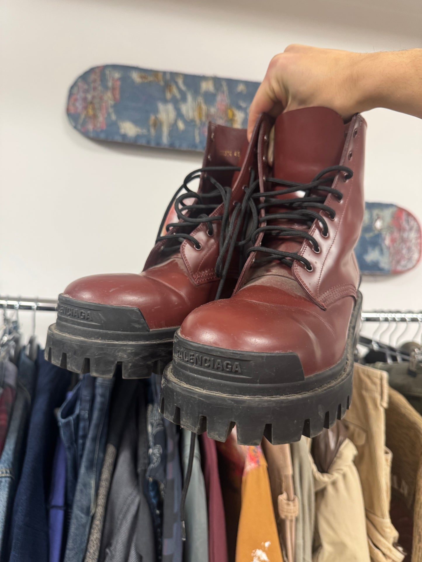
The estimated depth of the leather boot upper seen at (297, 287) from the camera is 0.299m.
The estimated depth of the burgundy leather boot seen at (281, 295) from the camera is 0.283m.
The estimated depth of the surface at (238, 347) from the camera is 0.240m.
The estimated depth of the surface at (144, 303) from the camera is 0.304m.
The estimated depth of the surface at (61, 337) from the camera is 0.297m.
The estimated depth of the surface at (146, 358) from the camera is 0.299m.
